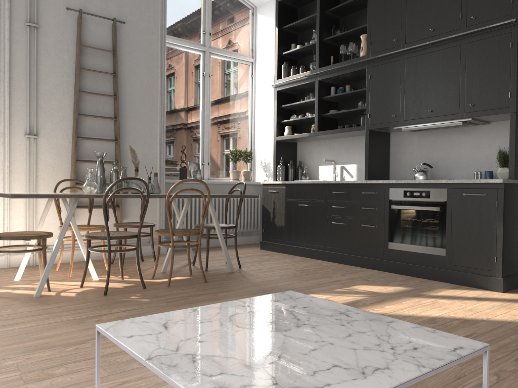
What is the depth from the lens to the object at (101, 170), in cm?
419.7
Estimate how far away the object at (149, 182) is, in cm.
437.5
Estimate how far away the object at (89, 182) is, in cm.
390.5
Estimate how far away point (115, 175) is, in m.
4.128
